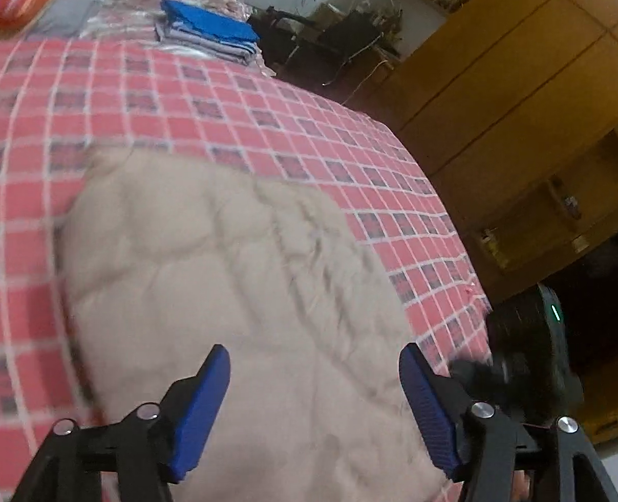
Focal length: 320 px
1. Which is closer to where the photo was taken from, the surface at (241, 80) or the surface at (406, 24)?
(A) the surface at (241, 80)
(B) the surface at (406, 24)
(A)
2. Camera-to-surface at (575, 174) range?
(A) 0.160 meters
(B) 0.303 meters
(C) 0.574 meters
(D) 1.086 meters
(D)
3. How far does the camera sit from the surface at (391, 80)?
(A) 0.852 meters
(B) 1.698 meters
(B)
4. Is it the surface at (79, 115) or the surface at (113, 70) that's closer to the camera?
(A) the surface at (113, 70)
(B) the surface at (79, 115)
(B)
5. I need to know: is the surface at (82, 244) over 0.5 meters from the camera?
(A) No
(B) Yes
(A)
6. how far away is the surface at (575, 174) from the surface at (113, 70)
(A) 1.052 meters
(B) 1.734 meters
(B)
